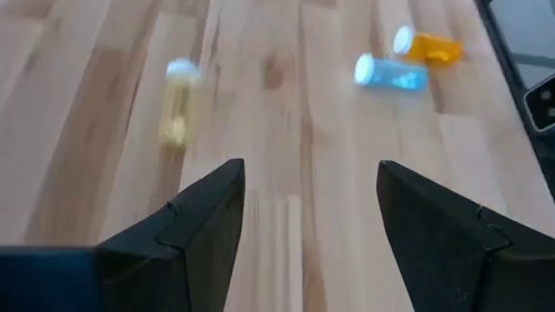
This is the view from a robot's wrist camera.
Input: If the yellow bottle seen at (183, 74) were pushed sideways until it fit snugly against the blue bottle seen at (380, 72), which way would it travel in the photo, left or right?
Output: right
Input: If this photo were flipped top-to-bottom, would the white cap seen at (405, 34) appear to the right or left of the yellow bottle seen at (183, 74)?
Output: right
